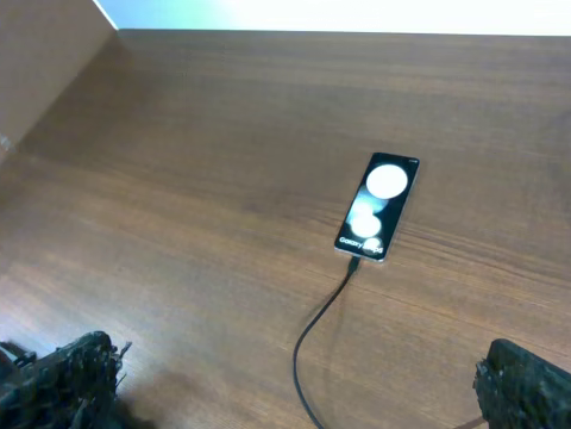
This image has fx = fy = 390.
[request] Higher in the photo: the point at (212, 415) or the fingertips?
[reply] the fingertips
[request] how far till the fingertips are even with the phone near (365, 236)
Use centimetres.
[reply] roughly 38.6 centimetres
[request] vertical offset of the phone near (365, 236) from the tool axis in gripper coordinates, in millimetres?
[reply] 171 millimetres down
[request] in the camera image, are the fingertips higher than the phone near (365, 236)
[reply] no
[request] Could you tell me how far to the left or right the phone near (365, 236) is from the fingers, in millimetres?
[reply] 82 millimetres to the right
